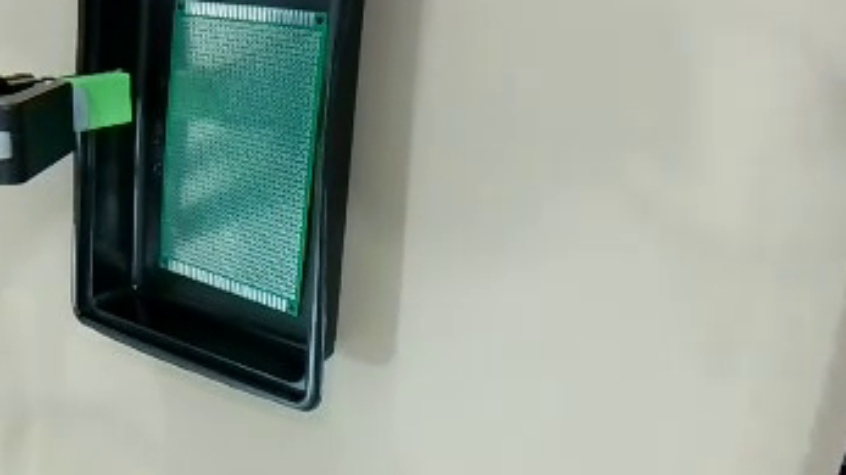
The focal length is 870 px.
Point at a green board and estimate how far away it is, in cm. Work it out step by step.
Pixel: (245, 81)
Edge pixels: (223, 289), (253, 8)
Span in pixels = sqrt((253 - 223)**2 + (289 - 8)**2) = 283 px
Actual span ~ 11.9 cm
Depth = focal length * actual span / span in pixels = 870 * 11.9 / 283 = 36.6 cm
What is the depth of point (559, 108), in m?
0.266
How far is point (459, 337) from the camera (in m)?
0.310
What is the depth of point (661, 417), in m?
0.271
